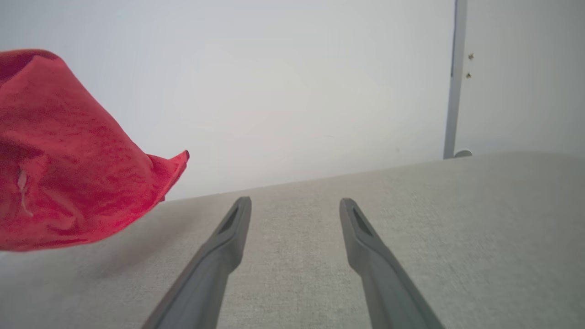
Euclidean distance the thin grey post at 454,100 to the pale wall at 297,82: 345 mm.
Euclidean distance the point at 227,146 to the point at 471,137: 592 mm.
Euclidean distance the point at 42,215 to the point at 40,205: 8 mm.
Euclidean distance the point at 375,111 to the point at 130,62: 530 mm.
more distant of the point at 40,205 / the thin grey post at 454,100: The thin grey post at 454,100.
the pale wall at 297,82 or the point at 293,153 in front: The pale wall at 297,82.
